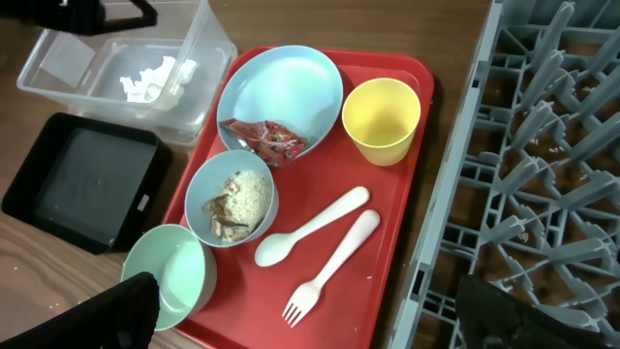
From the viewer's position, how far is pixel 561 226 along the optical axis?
11.52 inches

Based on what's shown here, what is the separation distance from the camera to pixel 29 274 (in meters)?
0.489

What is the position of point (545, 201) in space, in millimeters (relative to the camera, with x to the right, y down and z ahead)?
(233, 27, 303)

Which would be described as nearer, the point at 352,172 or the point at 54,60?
the point at 352,172

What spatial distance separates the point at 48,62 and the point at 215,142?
339 mm

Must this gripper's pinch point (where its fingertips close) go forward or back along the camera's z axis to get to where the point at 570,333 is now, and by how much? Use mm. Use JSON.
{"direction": "back", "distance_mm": 34}

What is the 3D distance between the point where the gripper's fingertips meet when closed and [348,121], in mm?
253

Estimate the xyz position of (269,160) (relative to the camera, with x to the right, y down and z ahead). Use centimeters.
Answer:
(-4.6, -1.7, 39.5)

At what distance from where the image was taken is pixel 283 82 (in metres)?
0.460

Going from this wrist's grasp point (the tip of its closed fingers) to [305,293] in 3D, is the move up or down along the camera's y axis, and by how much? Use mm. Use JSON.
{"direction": "down", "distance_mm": 97}

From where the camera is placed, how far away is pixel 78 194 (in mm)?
510

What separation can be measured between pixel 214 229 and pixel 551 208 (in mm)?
365

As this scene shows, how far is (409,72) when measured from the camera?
0.407 metres

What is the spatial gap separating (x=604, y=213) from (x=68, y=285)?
2.173 feet

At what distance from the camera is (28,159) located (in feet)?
1.699

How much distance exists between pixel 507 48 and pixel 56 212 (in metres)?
0.697

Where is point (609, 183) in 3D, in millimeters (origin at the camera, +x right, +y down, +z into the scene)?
(227, 7, 233)

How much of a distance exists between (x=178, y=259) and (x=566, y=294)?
16.83 inches

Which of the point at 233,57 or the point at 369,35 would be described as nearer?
the point at 369,35

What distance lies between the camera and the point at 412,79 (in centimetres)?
40.2

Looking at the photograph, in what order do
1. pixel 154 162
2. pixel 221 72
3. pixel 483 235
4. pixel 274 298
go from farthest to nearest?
1. pixel 221 72
2. pixel 154 162
3. pixel 274 298
4. pixel 483 235

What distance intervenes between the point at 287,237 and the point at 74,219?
0.366 meters

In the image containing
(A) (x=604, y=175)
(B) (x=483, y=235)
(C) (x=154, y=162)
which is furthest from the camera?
(C) (x=154, y=162)

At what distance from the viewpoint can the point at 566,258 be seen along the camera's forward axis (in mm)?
265

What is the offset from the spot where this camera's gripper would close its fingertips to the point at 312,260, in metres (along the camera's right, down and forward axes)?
(0.007, 0.066, 0.271)

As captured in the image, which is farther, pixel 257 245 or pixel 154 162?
pixel 154 162

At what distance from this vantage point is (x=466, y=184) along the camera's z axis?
0.338 m
